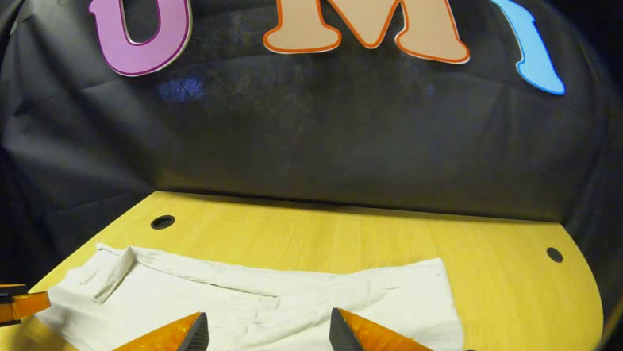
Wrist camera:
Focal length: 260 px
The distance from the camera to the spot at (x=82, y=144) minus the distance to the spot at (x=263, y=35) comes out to 95 millimeters.
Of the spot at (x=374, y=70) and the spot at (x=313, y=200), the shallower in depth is the spot at (x=374, y=70).
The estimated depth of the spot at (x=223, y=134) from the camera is 448 millimeters.
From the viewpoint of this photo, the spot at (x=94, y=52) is 332 millimeters away.
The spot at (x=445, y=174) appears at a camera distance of 441 millimeters.
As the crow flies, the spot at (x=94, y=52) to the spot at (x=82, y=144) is 273 millimeters.
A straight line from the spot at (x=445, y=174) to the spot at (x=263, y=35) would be 414 millimeters long.
